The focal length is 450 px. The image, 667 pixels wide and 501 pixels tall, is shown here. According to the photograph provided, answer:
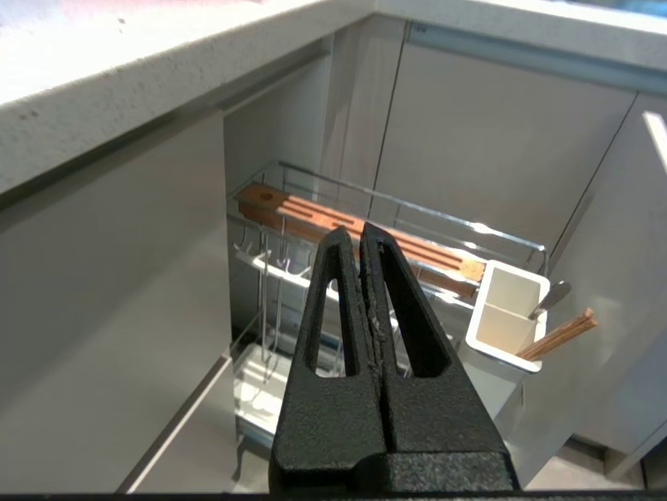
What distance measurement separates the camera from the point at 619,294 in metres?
0.42

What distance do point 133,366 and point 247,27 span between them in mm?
313

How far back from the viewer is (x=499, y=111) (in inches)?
25.91

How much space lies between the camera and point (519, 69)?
2.031 feet

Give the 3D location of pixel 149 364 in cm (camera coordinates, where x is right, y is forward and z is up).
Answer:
(-18.2, 43.2, -11.3)

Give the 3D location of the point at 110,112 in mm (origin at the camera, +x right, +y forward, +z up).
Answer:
(-130, 256, 80)

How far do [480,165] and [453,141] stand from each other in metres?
0.06

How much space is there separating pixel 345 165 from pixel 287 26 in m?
0.39

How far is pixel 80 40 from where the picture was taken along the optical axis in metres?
0.27

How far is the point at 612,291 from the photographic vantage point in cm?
44.2

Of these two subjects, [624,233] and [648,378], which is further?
[648,378]

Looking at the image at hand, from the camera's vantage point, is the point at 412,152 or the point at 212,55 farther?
the point at 412,152

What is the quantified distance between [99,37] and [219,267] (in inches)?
10.80

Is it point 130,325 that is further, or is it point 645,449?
point 645,449

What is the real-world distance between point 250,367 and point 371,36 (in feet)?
2.10

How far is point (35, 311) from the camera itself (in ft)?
0.93

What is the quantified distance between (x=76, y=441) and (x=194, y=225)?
21.2 centimetres

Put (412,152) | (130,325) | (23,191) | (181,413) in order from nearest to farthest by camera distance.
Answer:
1. (23,191)
2. (130,325)
3. (181,413)
4. (412,152)

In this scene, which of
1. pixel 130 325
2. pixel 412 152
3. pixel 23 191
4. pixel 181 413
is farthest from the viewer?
pixel 412 152

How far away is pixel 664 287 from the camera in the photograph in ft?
1.13

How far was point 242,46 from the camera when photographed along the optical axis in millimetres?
360

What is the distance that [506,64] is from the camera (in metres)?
0.62

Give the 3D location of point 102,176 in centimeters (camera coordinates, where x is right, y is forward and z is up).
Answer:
(-15.9, 30.2, 5.1)
